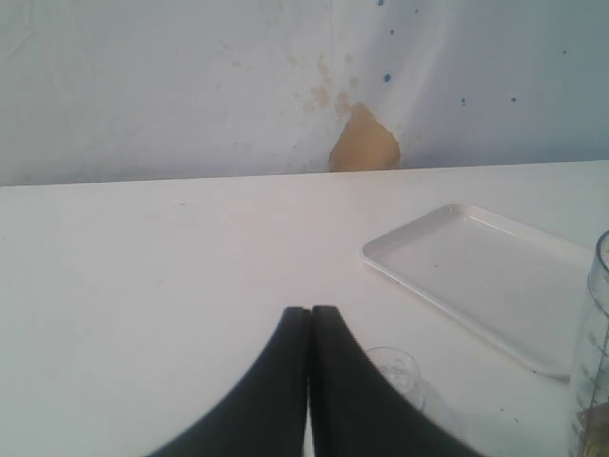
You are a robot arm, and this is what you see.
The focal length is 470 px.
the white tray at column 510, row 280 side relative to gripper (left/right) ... right
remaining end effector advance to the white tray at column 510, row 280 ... 29.7 cm
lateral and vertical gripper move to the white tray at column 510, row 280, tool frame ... 19.6 cm to the right and 15.1 cm down
